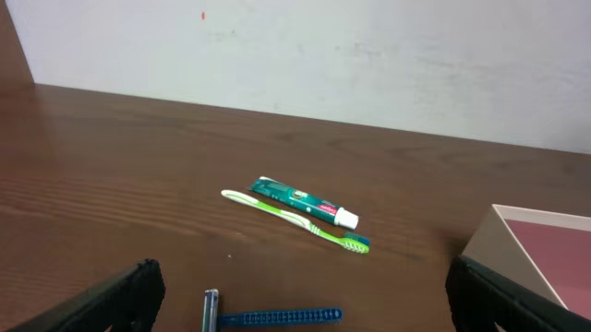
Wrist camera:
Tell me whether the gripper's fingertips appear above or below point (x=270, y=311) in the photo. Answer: above
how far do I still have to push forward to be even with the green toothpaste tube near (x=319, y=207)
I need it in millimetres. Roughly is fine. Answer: 224
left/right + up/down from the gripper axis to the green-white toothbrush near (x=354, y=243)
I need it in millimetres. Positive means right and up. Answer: (61, -144)
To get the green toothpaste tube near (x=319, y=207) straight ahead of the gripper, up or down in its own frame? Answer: down
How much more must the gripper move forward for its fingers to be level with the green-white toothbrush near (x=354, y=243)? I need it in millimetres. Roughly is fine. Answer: 184
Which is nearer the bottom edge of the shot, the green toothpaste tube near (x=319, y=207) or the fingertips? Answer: the fingertips
